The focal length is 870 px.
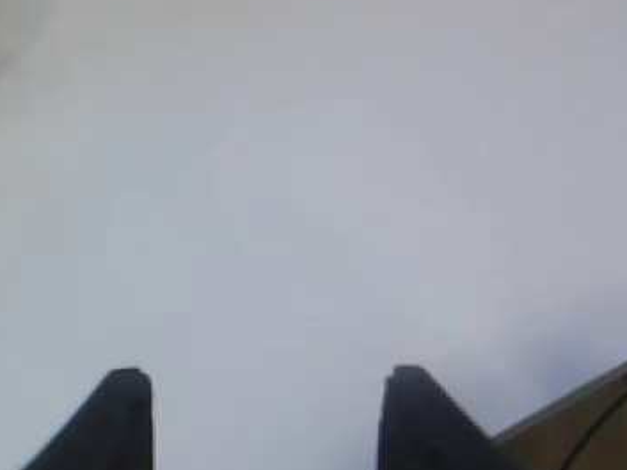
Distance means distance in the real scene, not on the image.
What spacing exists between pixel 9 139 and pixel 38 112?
0.02 m

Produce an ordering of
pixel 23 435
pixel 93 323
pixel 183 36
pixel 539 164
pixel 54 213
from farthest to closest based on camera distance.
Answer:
pixel 183 36, pixel 539 164, pixel 54 213, pixel 93 323, pixel 23 435

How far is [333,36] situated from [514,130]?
0.407 feet

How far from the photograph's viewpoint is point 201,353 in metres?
0.40

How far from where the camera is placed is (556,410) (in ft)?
1.31

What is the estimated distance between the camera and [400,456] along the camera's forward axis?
10.7 centimetres

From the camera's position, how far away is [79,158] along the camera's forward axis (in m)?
0.46

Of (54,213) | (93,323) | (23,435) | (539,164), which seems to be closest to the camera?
(23,435)

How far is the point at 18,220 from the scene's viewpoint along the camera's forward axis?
43.3cm

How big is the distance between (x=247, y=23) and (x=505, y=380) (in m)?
0.27

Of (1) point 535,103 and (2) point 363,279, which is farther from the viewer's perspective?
(1) point 535,103

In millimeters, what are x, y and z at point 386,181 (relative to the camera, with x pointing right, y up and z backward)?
(38, 28, -464)

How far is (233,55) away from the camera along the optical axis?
20.31 inches

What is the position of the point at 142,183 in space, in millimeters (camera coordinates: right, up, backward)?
(-89, 27, -452)

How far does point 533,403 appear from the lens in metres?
0.39

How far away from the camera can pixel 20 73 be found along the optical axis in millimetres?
497

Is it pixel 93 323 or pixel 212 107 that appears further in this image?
pixel 212 107

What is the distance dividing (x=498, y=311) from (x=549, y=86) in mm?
163

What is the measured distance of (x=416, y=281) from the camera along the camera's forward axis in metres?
0.43

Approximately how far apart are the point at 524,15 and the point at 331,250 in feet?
0.74

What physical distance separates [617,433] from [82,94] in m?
0.89

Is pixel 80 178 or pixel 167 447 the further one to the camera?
pixel 80 178

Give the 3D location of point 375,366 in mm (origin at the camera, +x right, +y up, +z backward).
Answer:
(28, -59, -398)
